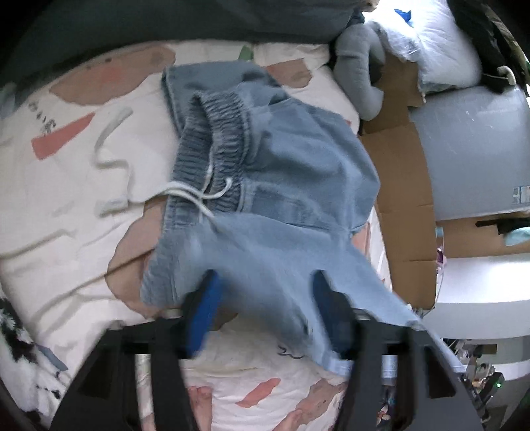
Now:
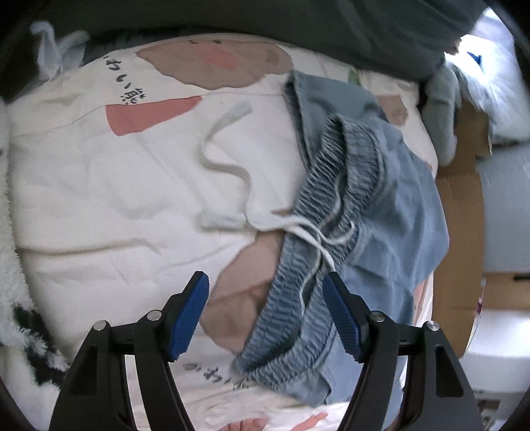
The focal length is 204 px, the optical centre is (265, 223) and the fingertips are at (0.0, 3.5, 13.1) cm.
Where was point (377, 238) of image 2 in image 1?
[265, 188]
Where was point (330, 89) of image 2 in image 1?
[205, 72]
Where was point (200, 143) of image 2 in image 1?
[93, 151]
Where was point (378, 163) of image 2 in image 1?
[241, 120]
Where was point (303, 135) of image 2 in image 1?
[175, 119]
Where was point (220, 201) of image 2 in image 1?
[111, 190]
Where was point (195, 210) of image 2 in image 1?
[94, 202]
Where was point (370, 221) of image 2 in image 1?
[259, 174]
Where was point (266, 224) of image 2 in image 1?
[144, 197]
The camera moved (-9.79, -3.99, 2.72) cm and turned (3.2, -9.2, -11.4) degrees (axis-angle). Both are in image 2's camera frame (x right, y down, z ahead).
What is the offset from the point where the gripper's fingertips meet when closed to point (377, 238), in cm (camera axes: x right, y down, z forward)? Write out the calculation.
Same point in image 1: (265, 188)
Lens distortion: too large to triangulate
Estimated depth ~ 25.2 cm
Right of the camera ~ 15.7 cm
Down from the camera ~ 2.2 cm
Offset = (right, down, depth) - fingertips = (15.7, 2.2, 25.2) - (0.0, 3.5, 13.1) = (15.7, -1.3, 12.1) cm
Between the fingers? no
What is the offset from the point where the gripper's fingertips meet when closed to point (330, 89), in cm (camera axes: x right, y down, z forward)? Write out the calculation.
Same point in image 1: (205, 72)
Lens distortion: too large to triangulate
Estimated depth ~ 22.6 cm
Right of the camera ~ 9.0 cm
Down from the camera ~ -18.4 cm
Offset = (right, down, depth) - fingertips = (9.0, -18.4, 22.6) - (0.0, 3.5, 13.1) = (9.0, -21.9, 9.5) cm
Between the fingers? no
